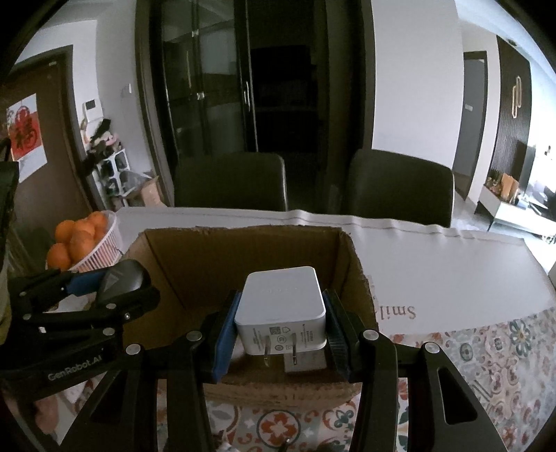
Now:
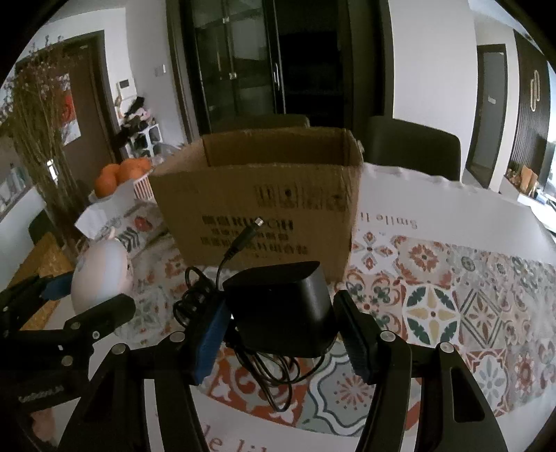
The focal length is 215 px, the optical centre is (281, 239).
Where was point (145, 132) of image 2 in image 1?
[111, 159]
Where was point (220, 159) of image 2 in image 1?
[171, 259]
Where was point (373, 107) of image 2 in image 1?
[350, 126]
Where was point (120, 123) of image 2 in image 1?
[86, 149]
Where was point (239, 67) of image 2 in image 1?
[209, 87]
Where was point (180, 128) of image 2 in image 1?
[147, 154]
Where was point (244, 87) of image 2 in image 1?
[213, 105]
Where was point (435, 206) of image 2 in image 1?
[433, 274]
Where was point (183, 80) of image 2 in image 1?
[149, 101]
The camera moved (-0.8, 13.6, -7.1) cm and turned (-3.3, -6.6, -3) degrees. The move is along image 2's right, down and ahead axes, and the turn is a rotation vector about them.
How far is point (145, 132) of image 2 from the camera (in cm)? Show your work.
In image 1: (111, 159)
Lens distortion: too large to triangulate
Estimated depth ≈ 137.1 cm
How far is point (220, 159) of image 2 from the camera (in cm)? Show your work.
In image 1: (171, 259)
Lens distortion: too large to triangulate
Estimated depth ≈ 32.5 cm
